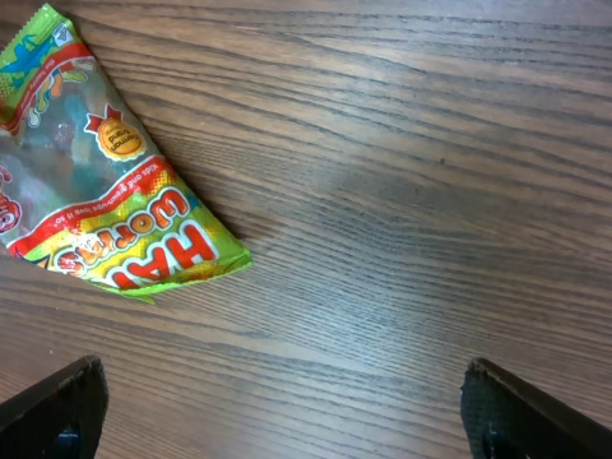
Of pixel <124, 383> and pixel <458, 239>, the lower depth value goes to pixel <458, 239>.
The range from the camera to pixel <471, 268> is 20.0 cm.
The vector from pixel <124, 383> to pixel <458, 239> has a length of 25.5 cm.
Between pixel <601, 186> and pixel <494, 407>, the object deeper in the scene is pixel <601, 186>.
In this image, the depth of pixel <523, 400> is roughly 7.4 cm.
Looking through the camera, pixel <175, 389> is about 28.5 cm away.
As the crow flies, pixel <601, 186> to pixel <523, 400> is 13.8 cm.
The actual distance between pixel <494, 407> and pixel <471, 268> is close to 12.5 cm.
